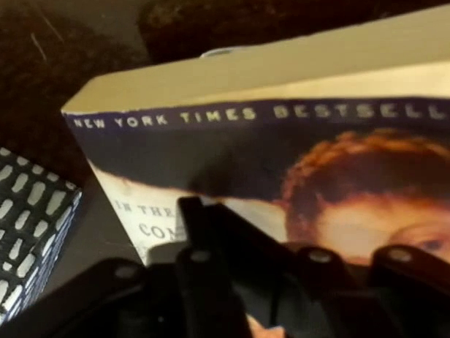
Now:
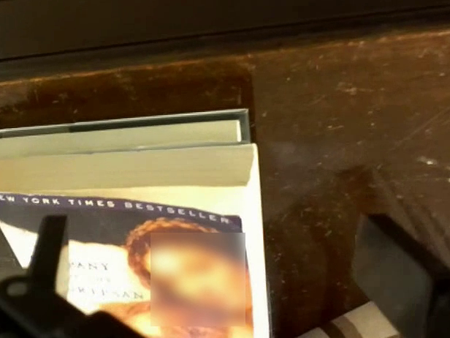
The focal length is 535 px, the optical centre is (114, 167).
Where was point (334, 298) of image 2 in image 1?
out of view
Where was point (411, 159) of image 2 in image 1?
out of view
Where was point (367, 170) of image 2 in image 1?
out of view
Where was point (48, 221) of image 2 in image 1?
on the gripper
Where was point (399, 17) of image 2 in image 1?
out of view
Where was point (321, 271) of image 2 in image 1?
out of view
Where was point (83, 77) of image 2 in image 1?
out of view
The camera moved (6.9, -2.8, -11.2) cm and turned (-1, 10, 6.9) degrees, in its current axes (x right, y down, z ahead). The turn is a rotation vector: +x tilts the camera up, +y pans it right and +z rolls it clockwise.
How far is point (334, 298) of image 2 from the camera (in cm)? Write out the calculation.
Match in image 1: out of view, so can't triangulate
Depth by eye ≈ 36.5 cm
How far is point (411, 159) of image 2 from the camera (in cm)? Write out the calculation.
Match in image 1: out of view, so can't triangulate
Depth by eye ≈ 27.6 cm
